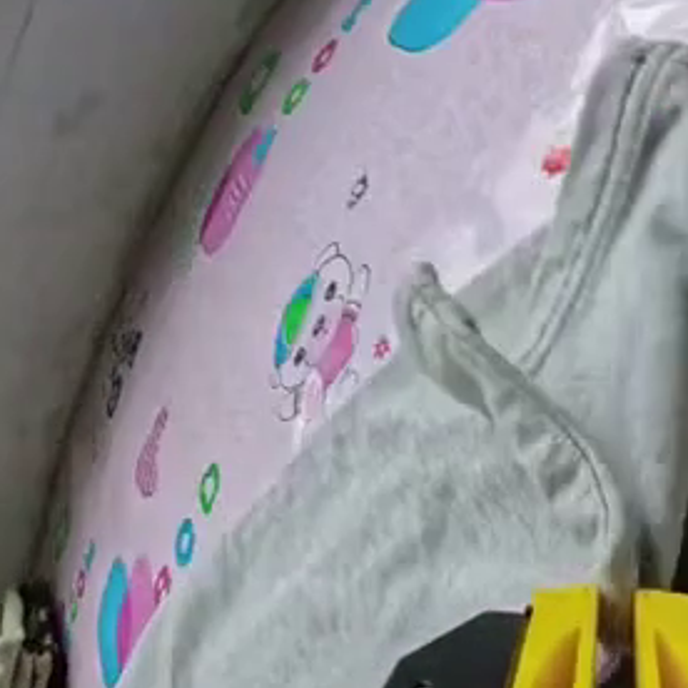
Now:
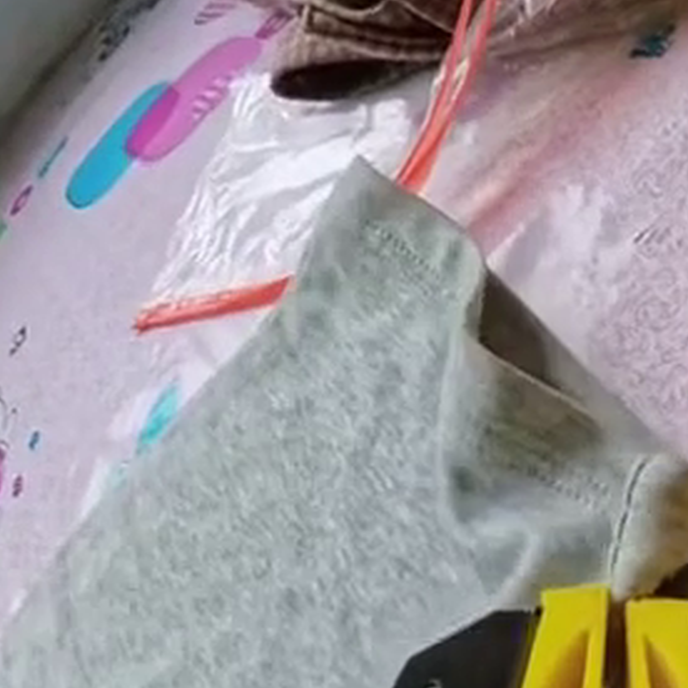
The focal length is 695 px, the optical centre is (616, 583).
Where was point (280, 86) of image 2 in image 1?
out of view
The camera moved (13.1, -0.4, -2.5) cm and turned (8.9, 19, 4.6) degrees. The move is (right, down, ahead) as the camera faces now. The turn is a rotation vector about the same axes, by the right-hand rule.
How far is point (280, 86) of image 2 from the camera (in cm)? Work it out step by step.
Match in image 1: out of view, so can't triangulate
Depth by eye: about 31.9 cm
